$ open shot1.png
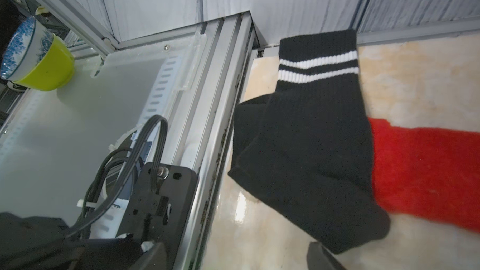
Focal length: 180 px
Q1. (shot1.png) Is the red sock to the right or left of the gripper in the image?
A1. right

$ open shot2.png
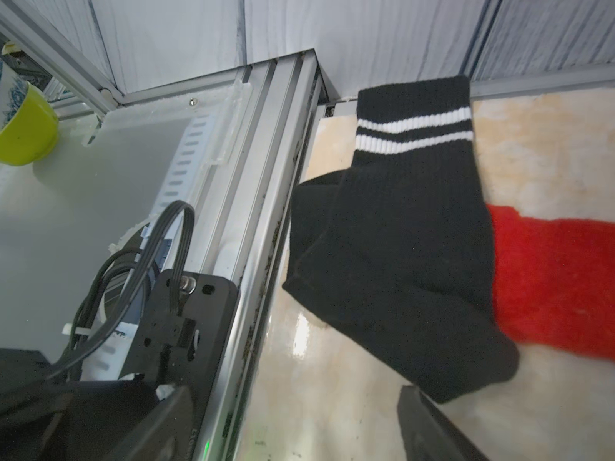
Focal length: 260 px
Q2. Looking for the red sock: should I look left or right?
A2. right

